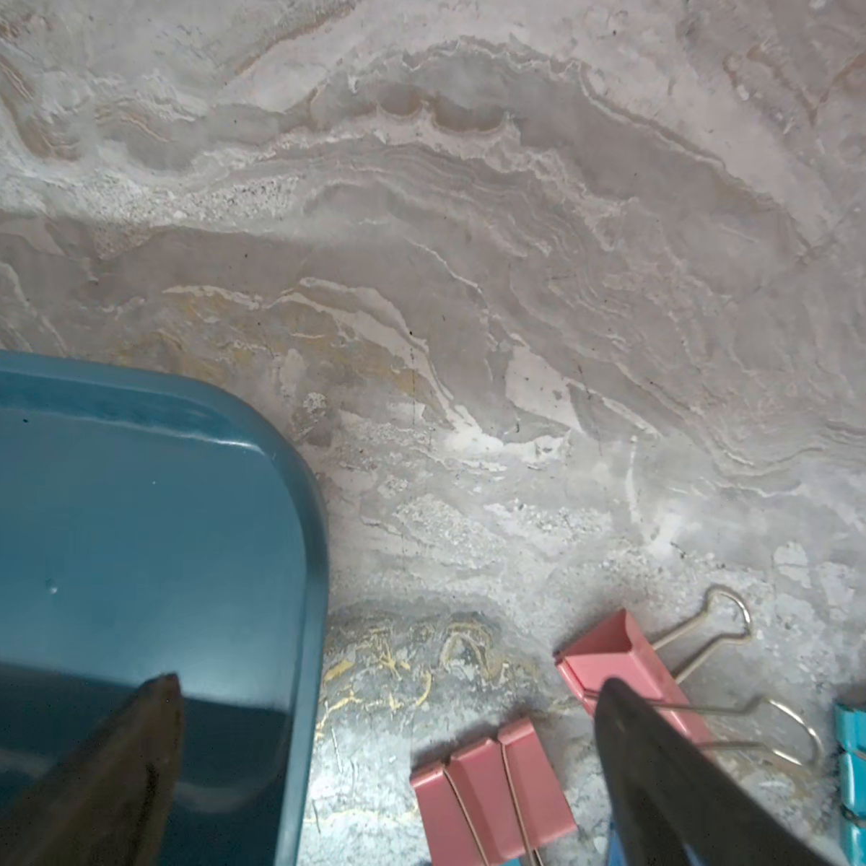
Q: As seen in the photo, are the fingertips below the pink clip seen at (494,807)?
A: no
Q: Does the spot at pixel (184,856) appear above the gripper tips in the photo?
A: no
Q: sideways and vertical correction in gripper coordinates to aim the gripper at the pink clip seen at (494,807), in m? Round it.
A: right: 0.04 metres, down: 0.10 metres
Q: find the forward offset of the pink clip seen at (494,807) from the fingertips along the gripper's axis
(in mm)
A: 34 millimetres
